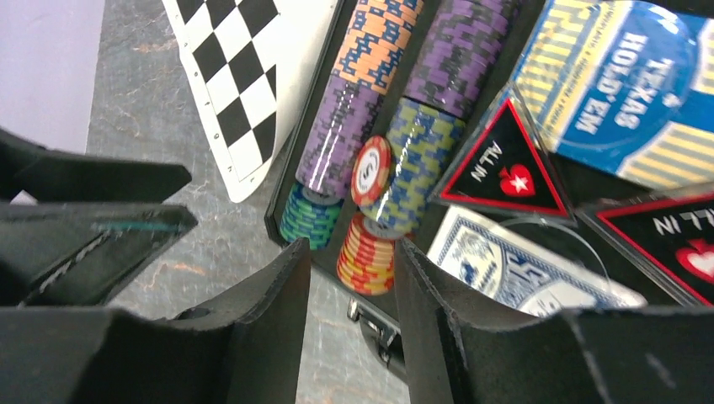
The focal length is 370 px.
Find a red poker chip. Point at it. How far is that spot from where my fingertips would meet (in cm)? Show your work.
Where the fingertips would meet: at (351, 244), depth ≈ 15.0 cm
Red poker chip: at (373, 164), depth ≈ 19.9 cm
Ahead = object depth − fingertip depth = 19.9 − 15.0 = 4.9 cm
Right of the fingertips ≈ 1.2 cm
Down from the fingertips ≈ -3.8 cm
Straight-line distance = √(ahead² + right² + down²) = √(4.9² + 1.2² + (-3.8)²) = 6.3 cm
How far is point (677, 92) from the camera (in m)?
0.135
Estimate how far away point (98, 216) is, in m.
0.159
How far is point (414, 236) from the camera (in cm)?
20.6
